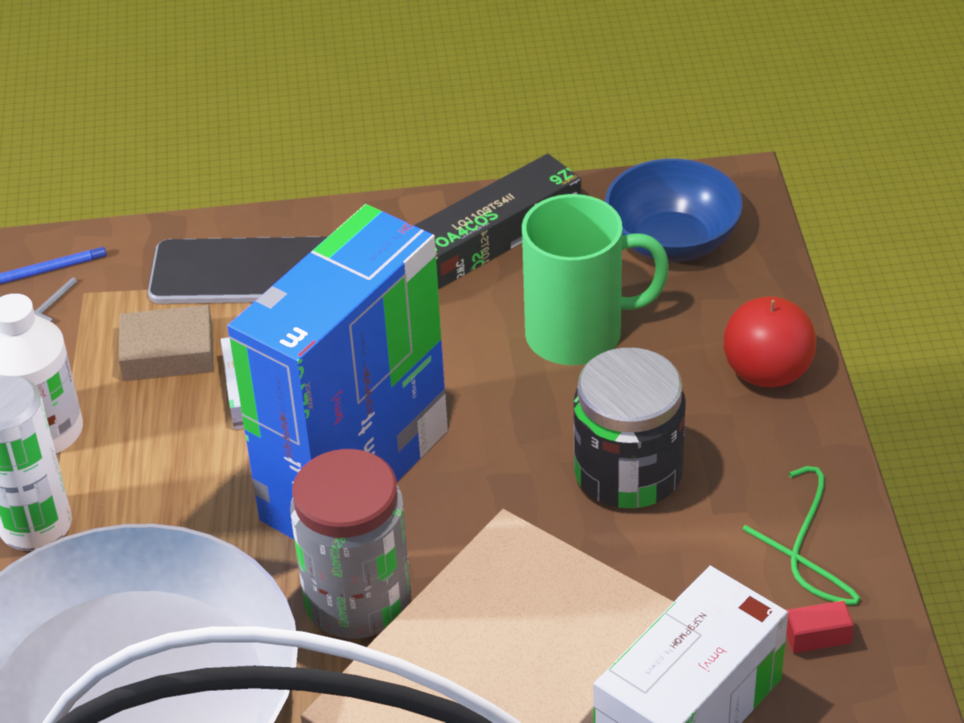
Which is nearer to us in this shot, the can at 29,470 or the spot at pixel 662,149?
The can at 29,470
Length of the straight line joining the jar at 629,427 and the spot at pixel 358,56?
About 185cm
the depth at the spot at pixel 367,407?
About 150cm
